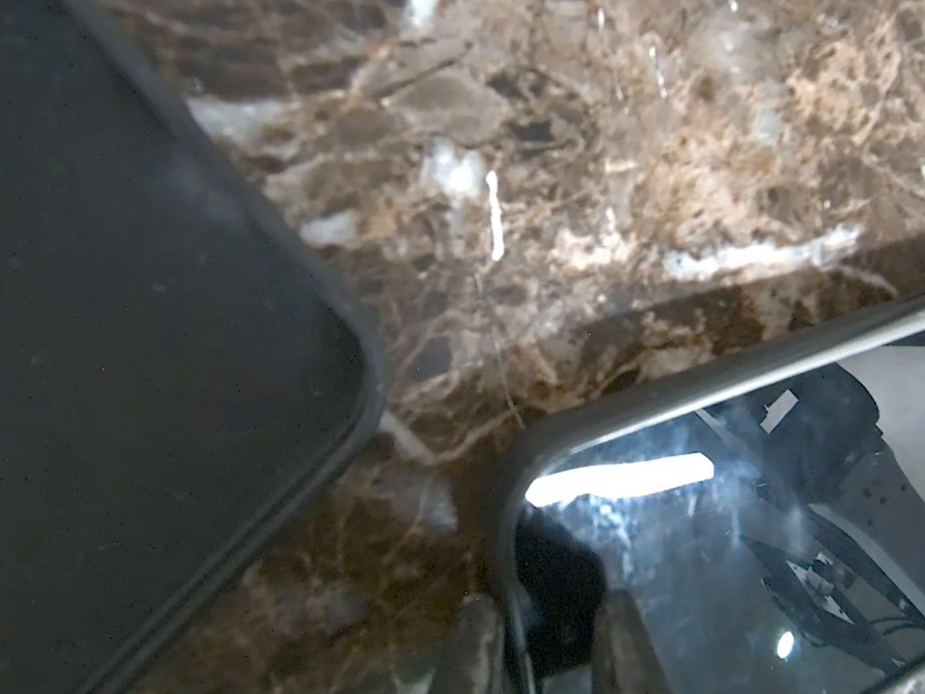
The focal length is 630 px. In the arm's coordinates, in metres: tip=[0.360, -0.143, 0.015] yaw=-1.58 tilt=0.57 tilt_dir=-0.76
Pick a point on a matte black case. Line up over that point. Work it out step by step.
Matte black case: pixel (21, 373)
Going straight down, the gripper lands at: (539, 637)
Error right in the image ≈ -0.062 m
Error up in the image ≈ 0.041 m
Image right, in the arm's axes = (cos(yaw), sin(yaw)) = (cos(-1.58), sin(-1.58)) = (-0.009, -1.000)
Image up, in the arm's axes = (-sin(yaw), cos(yaw)) = (1.000, -0.009)
Move = error right · image right + error up · image up = -0.062 · (-0.009, -1.000) + 0.041 · (1.000, -0.009) = (0.042, 0.062) m
New position = tip + move = (0.360, -0.143) + (0.042, 0.062) = (0.402, -0.081) m
Length of the move = √(0.042² + 0.062²) = 0.075 m
Already lined up (within 0.02 m)? 0.075 ≥ 0.02, so no
